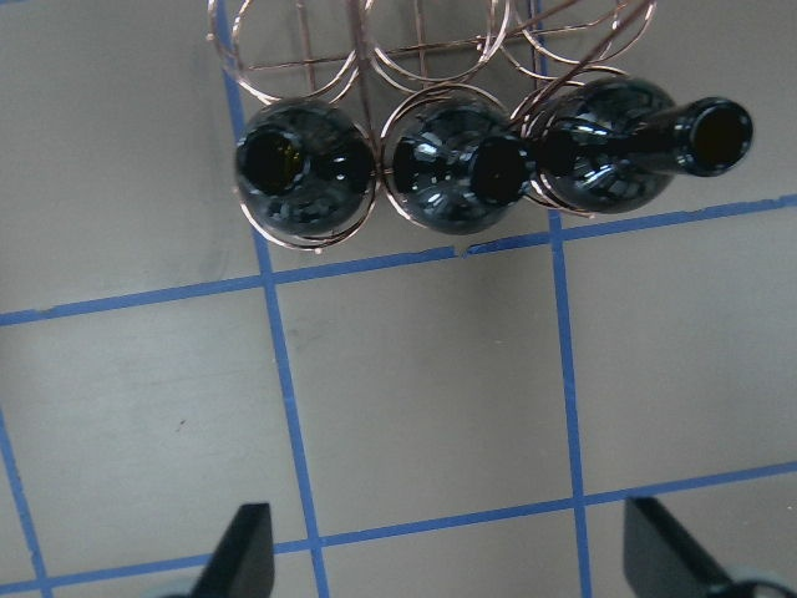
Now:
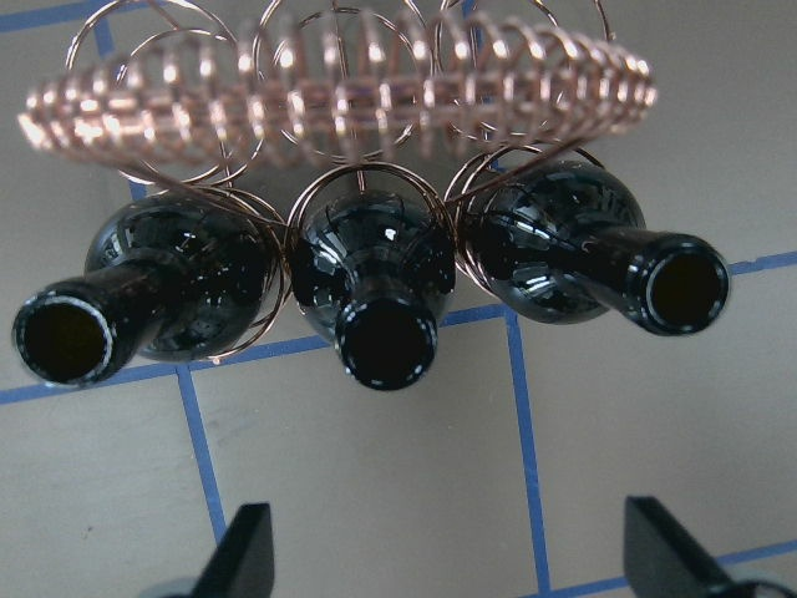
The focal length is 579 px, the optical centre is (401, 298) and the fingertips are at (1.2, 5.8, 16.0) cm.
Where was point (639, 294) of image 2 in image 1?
[685, 144]
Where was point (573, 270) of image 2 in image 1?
[628, 153]
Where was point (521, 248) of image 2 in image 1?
[582, 145]
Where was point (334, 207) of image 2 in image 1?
[425, 114]
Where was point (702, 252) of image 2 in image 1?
[731, 106]
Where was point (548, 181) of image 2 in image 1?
[603, 90]
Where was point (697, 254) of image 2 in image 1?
[727, 108]
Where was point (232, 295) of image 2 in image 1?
[349, 181]
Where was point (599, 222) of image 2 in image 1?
[647, 113]
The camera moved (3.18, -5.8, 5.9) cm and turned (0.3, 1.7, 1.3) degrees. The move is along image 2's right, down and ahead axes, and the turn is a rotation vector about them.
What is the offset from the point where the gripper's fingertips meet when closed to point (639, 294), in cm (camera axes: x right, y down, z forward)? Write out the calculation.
Same point in image 1: (685, 144)
Lens distortion: small
Corrected for the turn = (685, 144) rotated by (-0.3, -1.7, -1.3) degrees = (660, 143)
Shift in y = 143 - 294 = -151 px
Pixels from centre = 143 - 298 = -155 px
Depth = (focal length * move down - pixels from centre * move ahead) / shift = (579 * (-5.8) - (-155) * 5.9) / (-151) = (-3358.2 - (-914.5)) / (-151) = -2443.7 / (-151) = 16.2 cm
Right of the camera = (x - centre x) * depth / focal length = (639 - 401) * 16.2 / 579 = 6.7 cm
Down from the camera = (y - centre y) * depth / focal length = (294 - 298) * 16.2 / 579 = -0.1 cm
From the fingertips = (right, down, depth) - fingertips = (6.7, -0.1, 16.2) - (1.2, 5.8, 16.0) = (5.5, -5.9, 0.2) cm
Would closing now pinch that exact spot? no
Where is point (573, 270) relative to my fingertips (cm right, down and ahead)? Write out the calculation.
Same point in image 1: (628, 153)
Lens distortion: small
Corrected for the turn = (628, 153) rotated by (-0.3, -1.7, -1.3) degrees = (605, 153)
Shift in y = 153 - 270 = -117 px
Pixels from centre = 153 - 298 = -145 px
Depth = (focal length * move down - pixels from centre * move ahead) / shift = (579 * (-5.8) - (-145) * 5.9) / (-117) = (-3358.2 - (-855.5)) / (-117) = -2502.7 / (-117) = 21.4 cm
Right of the camera = (x - centre x) * depth / focal length = (573 - 401) * 21.4 / 579 = 6.4 cm
Down from the camera = (y - centre y) * depth / focal length = (270 - 298) * 21.4 / 579 = -1.0 cm
From the fingertips = (right, down, depth) - fingertips = (6.4, -1.0, 21.4) - (1.2, 5.8, 16.0) = (5.2, -6.8, 5.4) cm
Would closing now pinch that exact spot? no
